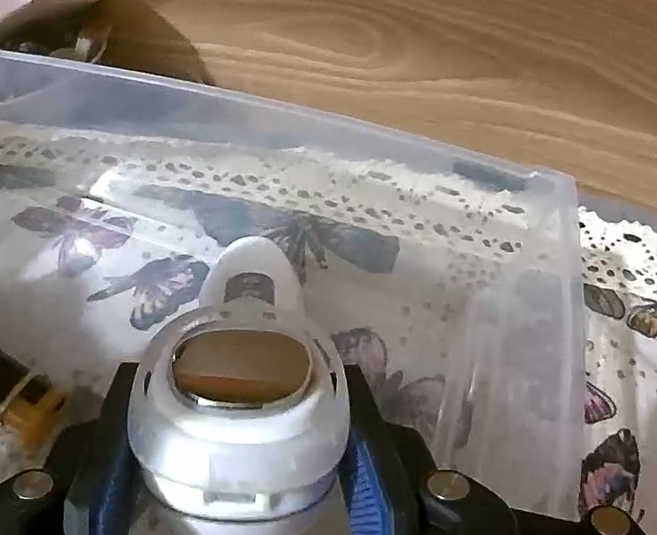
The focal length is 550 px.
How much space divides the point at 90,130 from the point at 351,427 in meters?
0.20

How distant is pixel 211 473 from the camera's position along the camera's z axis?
0.08 m

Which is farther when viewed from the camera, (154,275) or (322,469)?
(154,275)

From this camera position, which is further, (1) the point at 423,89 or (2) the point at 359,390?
(1) the point at 423,89

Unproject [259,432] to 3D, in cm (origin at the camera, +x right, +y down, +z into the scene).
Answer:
(-1.0, 2.6, 8.5)

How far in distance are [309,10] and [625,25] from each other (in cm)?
17.1

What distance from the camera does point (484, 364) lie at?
204 millimetres

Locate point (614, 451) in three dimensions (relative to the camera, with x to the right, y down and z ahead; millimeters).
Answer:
(111, 69, 183)

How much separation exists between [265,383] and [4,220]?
19.5 cm

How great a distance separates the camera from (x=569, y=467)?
0.336ft

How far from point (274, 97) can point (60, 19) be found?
131 mm

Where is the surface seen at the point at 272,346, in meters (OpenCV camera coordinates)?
(-0.010, 0.015, 0.102)

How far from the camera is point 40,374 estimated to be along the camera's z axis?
0.18 m

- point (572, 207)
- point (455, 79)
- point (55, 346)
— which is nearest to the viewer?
point (572, 207)

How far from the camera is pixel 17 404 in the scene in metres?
0.15

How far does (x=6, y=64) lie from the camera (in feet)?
0.64

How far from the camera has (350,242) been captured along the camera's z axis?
24.0 centimetres

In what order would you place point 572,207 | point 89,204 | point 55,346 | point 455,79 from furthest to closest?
point 455,79 → point 89,204 → point 55,346 → point 572,207

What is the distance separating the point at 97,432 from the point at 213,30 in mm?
260

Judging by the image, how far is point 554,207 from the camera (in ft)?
0.53

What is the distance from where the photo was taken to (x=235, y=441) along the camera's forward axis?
8.4 cm

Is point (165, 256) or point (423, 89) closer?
point (165, 256)

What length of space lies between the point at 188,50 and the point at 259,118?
5.40 inches
